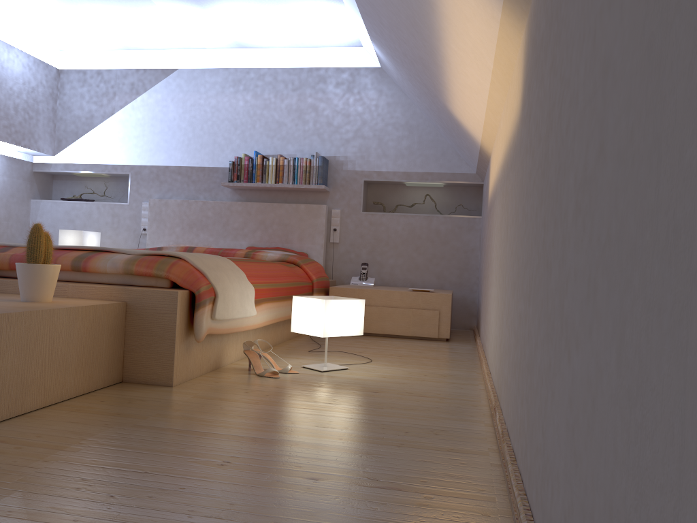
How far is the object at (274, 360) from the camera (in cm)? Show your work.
Opposite edges: (255, 340), (290, 373)
Actual span ≈ 21.5 cm
Apparent span = √((290 − 255)² + (373 − 340)²) = 48 px
Focal length ≈ 600 px
Distance = focal length × actual span ÷ apparent span = 600 × 21.5 ÷ 48 = 268.8 cm
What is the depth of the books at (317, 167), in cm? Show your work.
Opposite edges: (317, 152), (314, 184)
Actual span ≈ 27.8 cm
Apparent span = √((317 − 314)² + (184 − 152)²) = 32 px
Distance = focal length × actual span ÷ apparent span = 600 × 27.8 ÷ 32 = 521.2 cm
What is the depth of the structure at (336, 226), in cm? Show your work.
Opposite edges: (336, 209), (334, 243)
Actual span ≈ 29.4 cm
Apparent span = √((336 − 334)² + (243 − 209)²) = 34 px
Distance = focal length × actual span ÷ apparent span = 600 × 29.4 ÷ 34 = 518.8 cm
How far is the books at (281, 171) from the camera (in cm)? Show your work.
Opposite edges: (283, 156), (280, 183)
Actual span ≈ 23.8 cm
Apparent span = √((283 − 280)² + (183 − 156)²) = 27 px
Distance = focal length × actual span ÷ apparent span = 600 × 23.8 ÷ 27 = 528.9 cm
